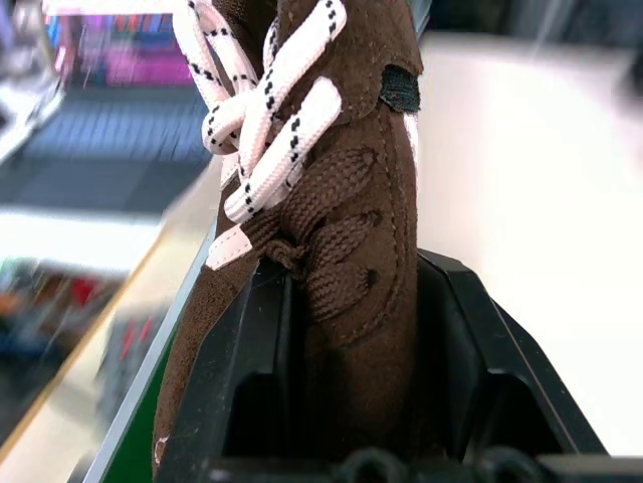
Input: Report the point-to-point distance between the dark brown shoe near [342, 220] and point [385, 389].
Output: 3.1 centimeters
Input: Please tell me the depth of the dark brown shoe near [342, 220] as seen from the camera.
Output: 7.0 centimeters
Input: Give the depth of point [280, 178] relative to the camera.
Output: 7.1 centimeters
